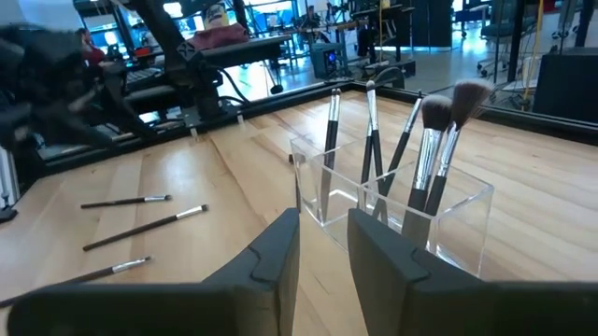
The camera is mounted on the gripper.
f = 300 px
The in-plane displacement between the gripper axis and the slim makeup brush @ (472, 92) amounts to 0.107 meters to the right and 0.033 meters up.
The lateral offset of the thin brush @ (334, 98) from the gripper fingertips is 0.031 meters to the right.
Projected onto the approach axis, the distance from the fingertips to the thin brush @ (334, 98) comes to 0.243 meters.
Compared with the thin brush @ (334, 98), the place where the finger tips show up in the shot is lower.
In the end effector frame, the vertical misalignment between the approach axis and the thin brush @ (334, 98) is 0.012 meters up.
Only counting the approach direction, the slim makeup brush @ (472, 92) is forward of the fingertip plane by 0.112 meters.
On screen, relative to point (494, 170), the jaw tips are lower.
